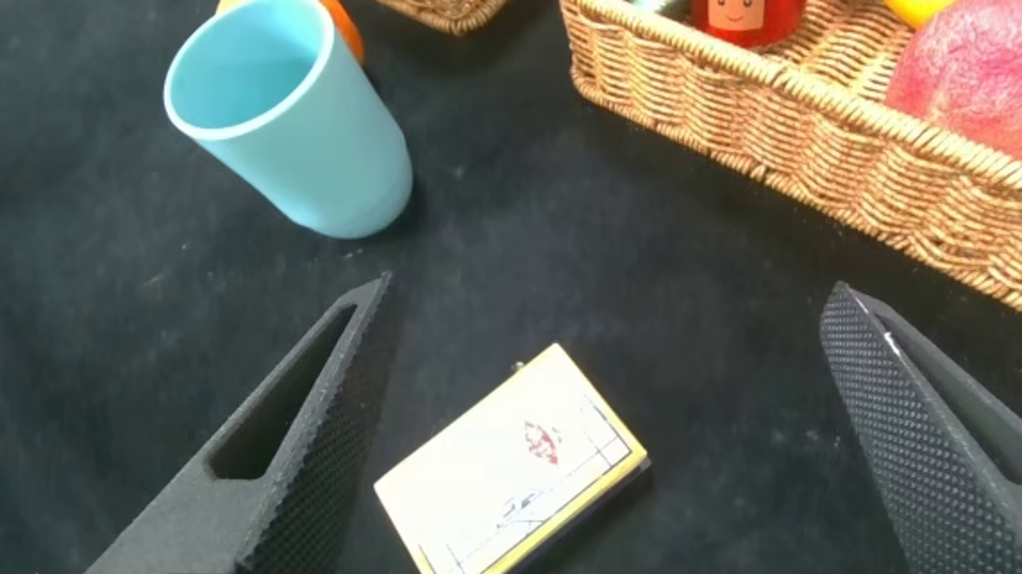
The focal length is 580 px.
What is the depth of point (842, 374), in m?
0.112
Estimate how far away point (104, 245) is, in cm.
35.5
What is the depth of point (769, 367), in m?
0.241
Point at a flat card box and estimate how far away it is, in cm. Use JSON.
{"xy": [513, 474], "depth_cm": 23.0}
